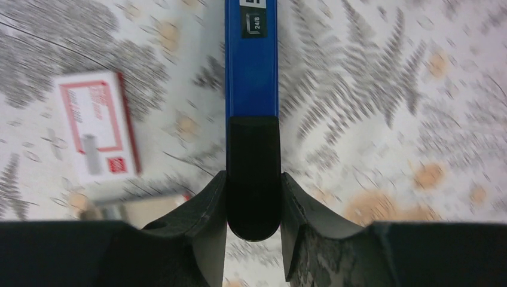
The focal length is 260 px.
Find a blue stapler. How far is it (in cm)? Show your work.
Location: (251, 72)
Opposite edges: (226, 120), (278, 120)
Apparent span = 278 - 226 = 52 px
Actual span ~ 2.6 cm
Depth = focal length * actual span / apparent span = 260 * 2.6 / 52 = 13.0 cm
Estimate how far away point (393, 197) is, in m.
0.195
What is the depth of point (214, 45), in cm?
16.7
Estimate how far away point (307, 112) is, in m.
0.179
